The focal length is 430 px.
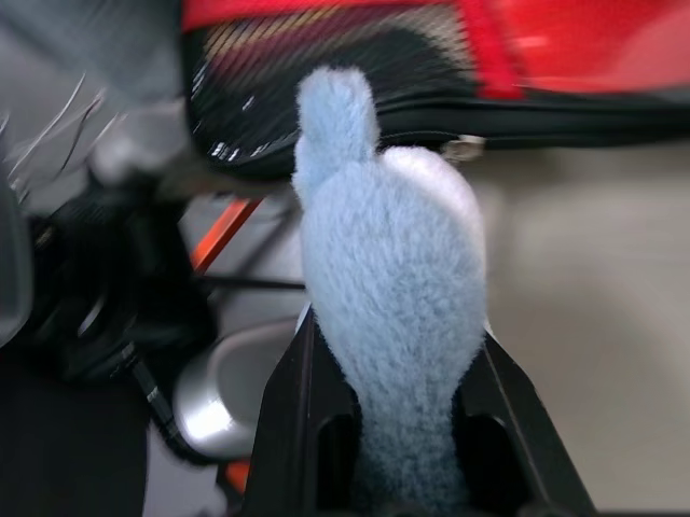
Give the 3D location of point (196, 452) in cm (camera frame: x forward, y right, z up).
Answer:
(28.8, -9.7, -13.3)

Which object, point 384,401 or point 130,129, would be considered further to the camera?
point 130,129

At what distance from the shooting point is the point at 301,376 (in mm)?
65

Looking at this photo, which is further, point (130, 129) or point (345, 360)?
point (130, 129)

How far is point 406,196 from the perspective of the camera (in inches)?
2.58

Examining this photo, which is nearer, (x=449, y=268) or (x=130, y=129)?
(x=449, y=268)

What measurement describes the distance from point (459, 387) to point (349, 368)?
0.055 ft

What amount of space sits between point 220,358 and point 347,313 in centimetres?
24.4

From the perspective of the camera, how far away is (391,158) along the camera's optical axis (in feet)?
0.239

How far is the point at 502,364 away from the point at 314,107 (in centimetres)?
5.3

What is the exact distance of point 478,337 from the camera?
6.7 centimetres

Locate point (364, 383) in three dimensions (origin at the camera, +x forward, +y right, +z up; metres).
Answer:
(0.062, 0.004, -0.018)

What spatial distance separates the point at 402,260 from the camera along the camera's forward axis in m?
0.062

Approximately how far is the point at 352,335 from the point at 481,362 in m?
0.021

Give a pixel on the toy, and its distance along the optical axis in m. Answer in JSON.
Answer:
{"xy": [387, 279], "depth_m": 0.062}

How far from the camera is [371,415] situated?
6.2 centimetres

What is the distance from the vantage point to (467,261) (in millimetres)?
66

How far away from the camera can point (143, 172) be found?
13.45 inches
